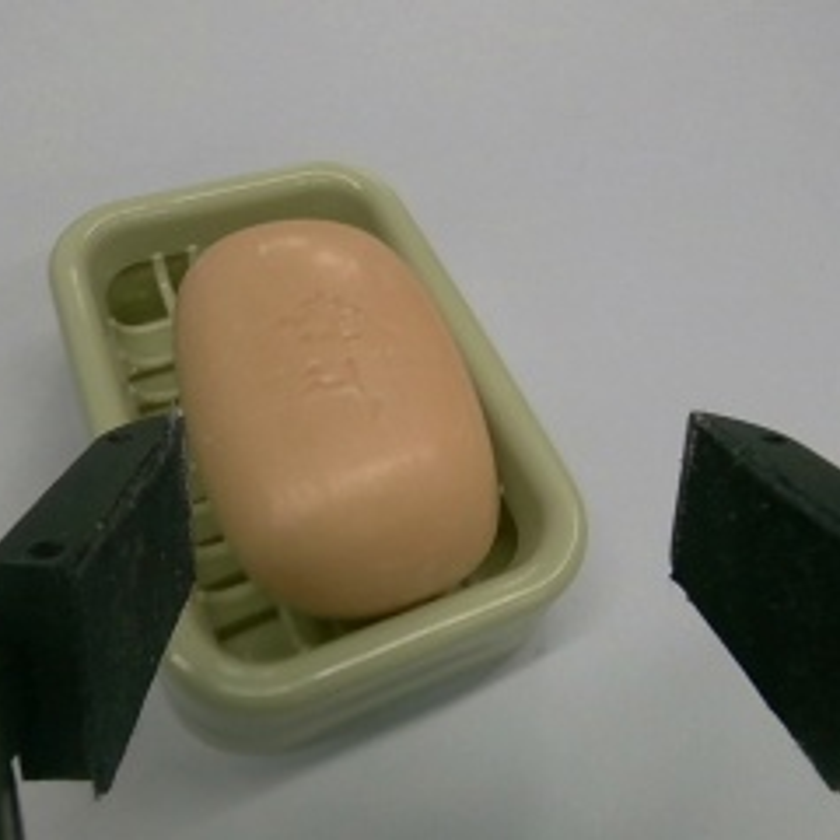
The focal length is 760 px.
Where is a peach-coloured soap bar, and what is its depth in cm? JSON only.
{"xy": [341, 446], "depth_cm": 13.4}
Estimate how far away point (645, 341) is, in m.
0.21
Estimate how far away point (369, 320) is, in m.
0.15
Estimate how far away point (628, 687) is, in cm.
16.2
